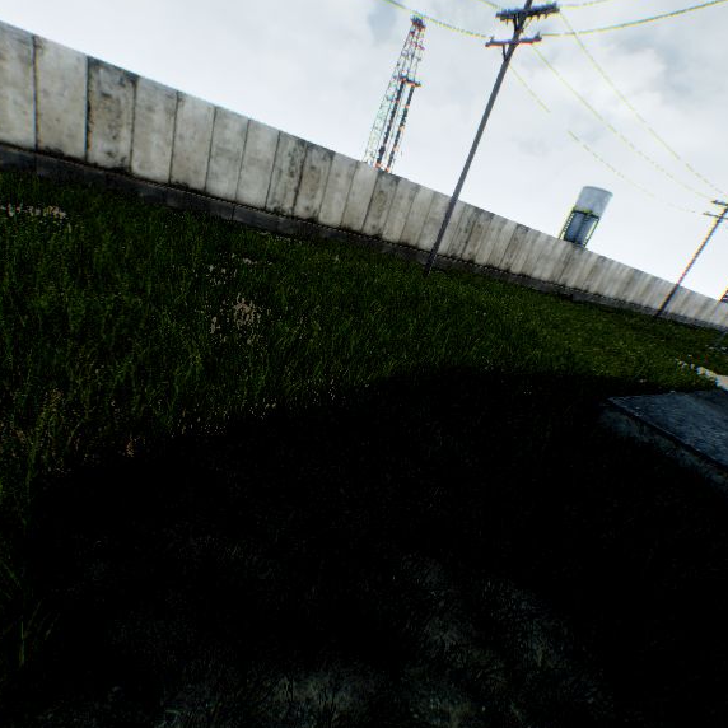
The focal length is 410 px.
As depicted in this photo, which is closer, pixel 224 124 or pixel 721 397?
pixel 721 397

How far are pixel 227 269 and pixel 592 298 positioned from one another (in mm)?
34115

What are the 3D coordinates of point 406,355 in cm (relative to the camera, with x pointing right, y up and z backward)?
(80, 15, -783)

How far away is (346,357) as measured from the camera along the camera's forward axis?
702 centimetres

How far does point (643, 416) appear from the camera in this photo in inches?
291

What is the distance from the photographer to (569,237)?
204ft

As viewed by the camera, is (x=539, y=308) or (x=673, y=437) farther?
(x=539, y=308)

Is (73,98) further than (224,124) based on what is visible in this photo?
No

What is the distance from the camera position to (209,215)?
14.1 m

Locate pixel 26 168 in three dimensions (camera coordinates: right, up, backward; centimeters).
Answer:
(-1019, 588, -1204)

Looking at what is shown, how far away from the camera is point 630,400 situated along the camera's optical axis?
8.15 m

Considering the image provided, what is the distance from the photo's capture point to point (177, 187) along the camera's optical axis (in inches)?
571

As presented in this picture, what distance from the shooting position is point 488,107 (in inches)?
590

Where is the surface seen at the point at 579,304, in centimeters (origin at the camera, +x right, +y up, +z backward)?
(1422, 389, -2767)

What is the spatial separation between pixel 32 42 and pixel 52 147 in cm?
251

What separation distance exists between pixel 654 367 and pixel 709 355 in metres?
13.3

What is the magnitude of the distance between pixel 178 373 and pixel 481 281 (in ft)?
68.0

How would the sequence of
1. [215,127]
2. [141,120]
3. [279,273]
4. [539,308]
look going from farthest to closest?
1. [539,308]
2. [215,127]
3. [141,120]
4. [279,273]

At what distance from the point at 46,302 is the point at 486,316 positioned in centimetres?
1229

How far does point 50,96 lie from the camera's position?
38.3ft

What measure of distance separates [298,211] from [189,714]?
17617 mm

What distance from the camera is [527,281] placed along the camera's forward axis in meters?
28.8

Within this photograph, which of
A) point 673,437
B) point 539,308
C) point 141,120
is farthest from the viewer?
point 539,308
